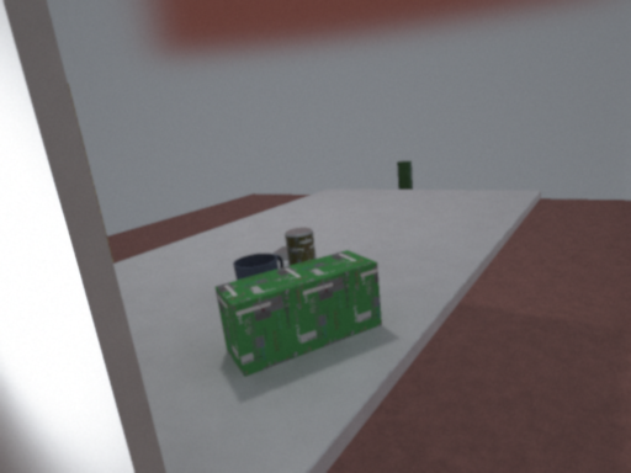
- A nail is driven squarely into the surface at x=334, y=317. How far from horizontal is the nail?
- 0°
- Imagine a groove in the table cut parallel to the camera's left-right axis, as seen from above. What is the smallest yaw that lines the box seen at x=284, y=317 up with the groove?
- 28°
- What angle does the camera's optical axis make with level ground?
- 16°
